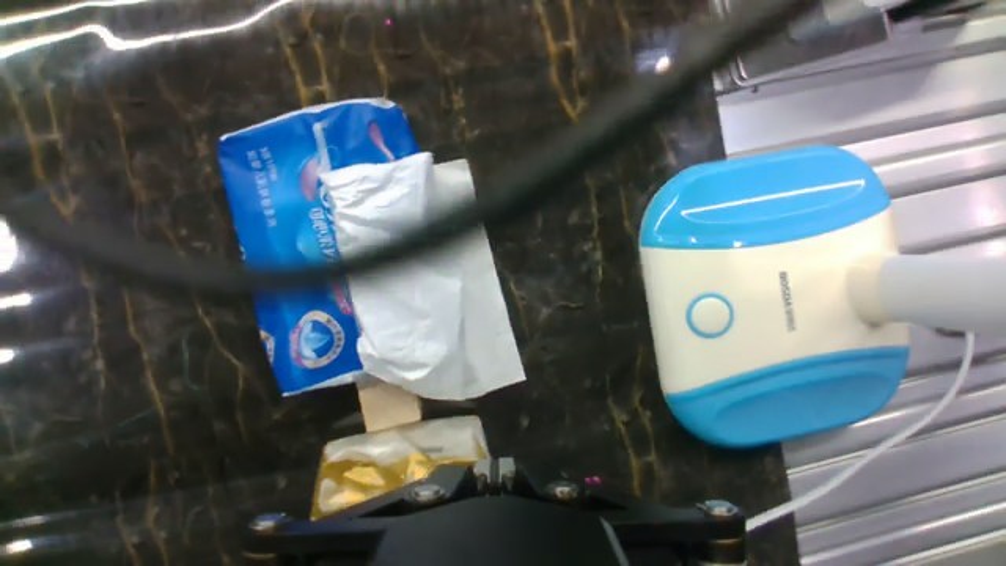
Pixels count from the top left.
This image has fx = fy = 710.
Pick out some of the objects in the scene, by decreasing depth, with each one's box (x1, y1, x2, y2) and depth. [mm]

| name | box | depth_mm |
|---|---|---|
| blue and white lamp | [641, 148, 909, 447] | 415 |
| white tissue | [321, 153, 525, 399] | 379 |
| blue tissue pack | [218, 99, 418, 395] | 375 |

